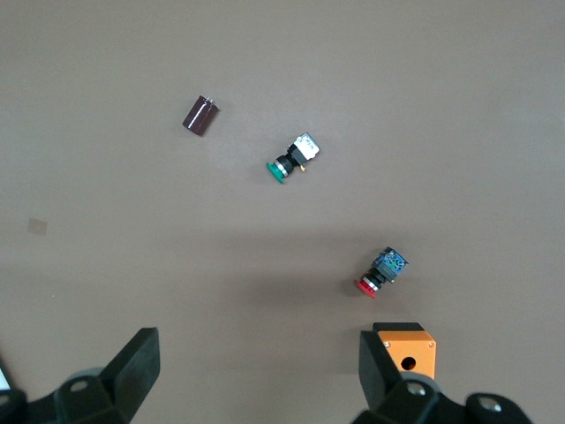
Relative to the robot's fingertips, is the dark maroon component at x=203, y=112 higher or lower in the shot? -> higher
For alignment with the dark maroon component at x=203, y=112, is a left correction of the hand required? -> yes
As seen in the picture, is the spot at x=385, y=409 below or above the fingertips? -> below
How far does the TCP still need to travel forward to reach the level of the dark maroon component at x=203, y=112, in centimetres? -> 35.5 centimetres
